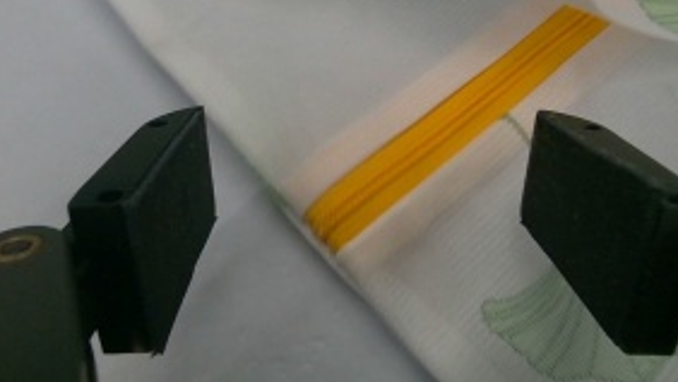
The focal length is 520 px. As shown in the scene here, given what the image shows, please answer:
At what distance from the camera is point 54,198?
128 mm

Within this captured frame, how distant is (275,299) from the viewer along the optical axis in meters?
0.118

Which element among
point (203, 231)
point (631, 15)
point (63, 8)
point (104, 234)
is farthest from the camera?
point (63, 8)

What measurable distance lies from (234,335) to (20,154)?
0.073 m

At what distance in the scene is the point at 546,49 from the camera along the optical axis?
12.4 cm

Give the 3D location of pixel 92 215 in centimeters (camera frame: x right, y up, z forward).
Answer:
(-3.3, -0.3, 7.0)

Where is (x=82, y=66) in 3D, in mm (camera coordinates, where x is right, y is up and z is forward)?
(-70, 34, 139)

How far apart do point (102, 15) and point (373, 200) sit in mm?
94

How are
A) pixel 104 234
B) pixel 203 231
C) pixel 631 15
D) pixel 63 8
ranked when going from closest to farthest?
pixel 104 234
pixel 203 231
pixel 631 15
pixel 63 8

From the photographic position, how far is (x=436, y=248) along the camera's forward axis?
0.116 m

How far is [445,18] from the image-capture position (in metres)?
0.128

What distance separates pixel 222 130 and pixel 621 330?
0.094 metres

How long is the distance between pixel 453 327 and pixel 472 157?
0.118 feet

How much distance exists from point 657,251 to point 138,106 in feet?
0.389

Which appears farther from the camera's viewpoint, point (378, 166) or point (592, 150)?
point (378, 166)

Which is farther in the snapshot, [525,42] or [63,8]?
[63,8]

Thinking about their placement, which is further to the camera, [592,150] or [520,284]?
[520,284]

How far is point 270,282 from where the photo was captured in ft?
0.391

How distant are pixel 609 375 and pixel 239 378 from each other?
0.077m

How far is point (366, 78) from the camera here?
0.407ft

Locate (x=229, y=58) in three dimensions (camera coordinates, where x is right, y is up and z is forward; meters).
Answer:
(-0.029, 0.035, 0.136)

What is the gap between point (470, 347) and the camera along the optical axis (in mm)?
110

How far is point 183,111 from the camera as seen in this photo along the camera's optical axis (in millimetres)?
97
